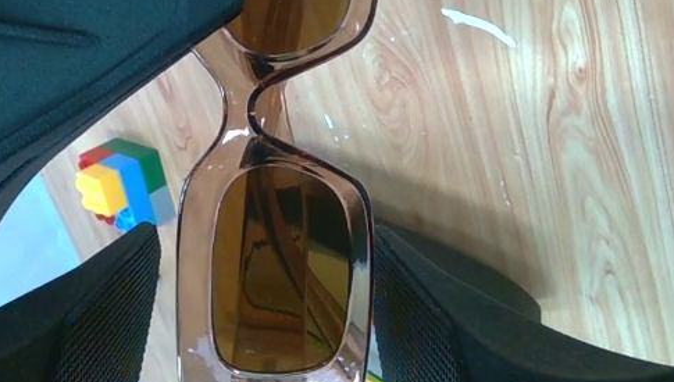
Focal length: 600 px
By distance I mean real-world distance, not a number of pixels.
Query: Estimate the distance that separates the spot at (467, 34) and the spot at (317, 311). Roughly is fine. Tell me briefly.
Result: My estimate is 16 cm.
Query: Estimate the distance that separates the spot at (392, 124) and the spot at (666, 93). Roughly is fine. Tell me briefly.
Result: My estimate is 12 cm.
Query: Estimate the distance that separates the spot at (277, 356) and the spot at (545, 335). Roughly is fine. Tell me briefly.
Result: My estimate is 7 cm.
Query: The spot at (545, 335) and the spot at (277, 356): how much farther off is the second one? Roughly is fine. Tell me briefly.
Result: Estimated 5 cm.
Query: At what distance from the camera does the spot at (392, 124) appear? Roughly is fine. Tell me briefly.
Result: Roughly 31 cm from the viewpoint.
